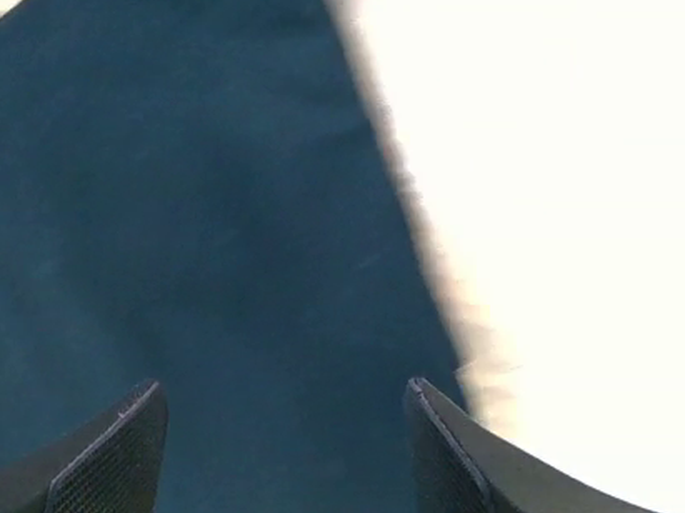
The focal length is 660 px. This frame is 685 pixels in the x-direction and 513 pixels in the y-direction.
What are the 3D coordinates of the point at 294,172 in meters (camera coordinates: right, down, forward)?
(-0.018, -0.031, 0.245)

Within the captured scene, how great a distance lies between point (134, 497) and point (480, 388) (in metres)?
0.161

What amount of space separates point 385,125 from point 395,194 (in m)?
0.026

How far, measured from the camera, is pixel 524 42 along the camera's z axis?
0.236 m

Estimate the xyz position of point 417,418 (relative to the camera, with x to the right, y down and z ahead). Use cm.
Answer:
(1.5, 3.3, 13.0)

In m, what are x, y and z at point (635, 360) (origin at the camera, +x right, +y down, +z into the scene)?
(0.105, 0.038, 0.238)

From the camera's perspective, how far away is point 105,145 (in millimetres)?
265

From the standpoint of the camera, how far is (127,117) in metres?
0.261

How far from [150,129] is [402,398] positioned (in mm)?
144

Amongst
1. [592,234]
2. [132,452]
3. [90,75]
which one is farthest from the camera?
[90,75]

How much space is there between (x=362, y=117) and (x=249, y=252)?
0.066m

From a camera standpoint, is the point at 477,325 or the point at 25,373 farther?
the point at 25,373

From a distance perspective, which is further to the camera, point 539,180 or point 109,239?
point 109,239

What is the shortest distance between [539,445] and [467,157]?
11.1 centimetres

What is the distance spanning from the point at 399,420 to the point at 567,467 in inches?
2.58

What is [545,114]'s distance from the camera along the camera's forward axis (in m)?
0.237

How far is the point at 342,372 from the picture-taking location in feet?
0.811

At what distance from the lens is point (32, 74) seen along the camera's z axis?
10.57 inches

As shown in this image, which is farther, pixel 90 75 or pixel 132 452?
pixel 90 75

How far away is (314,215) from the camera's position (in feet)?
0.803

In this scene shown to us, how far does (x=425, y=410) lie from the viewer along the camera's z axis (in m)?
0.123

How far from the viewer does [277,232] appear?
249mm

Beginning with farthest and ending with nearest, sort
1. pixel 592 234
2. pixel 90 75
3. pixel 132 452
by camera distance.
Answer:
pixel 90 75 > pixel 592 234 > pixel 132 452
